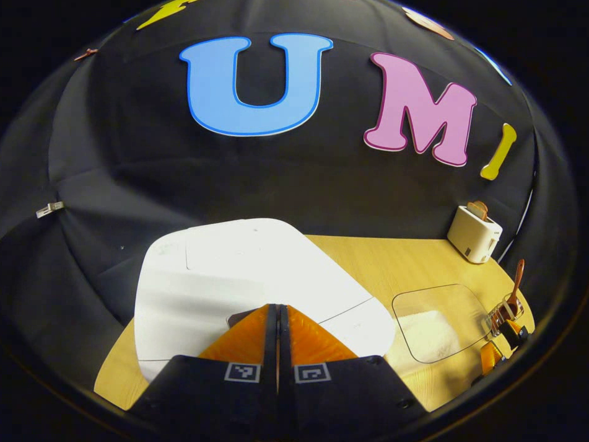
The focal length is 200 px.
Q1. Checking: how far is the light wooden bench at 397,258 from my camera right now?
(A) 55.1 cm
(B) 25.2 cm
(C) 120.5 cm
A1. A

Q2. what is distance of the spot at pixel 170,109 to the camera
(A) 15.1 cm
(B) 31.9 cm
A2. B

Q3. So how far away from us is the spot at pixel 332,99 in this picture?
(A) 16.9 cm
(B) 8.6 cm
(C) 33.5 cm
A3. C

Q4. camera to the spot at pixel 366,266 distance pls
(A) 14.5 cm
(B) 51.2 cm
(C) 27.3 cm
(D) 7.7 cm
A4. B

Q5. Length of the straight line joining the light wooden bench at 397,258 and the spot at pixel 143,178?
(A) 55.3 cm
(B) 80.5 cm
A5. B

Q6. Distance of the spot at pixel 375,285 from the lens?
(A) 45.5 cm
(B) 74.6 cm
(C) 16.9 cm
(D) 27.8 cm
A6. A

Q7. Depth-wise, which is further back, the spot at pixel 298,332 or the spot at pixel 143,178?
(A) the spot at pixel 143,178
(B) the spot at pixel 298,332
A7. A

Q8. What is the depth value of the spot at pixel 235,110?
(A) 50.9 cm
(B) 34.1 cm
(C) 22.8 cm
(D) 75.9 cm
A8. B

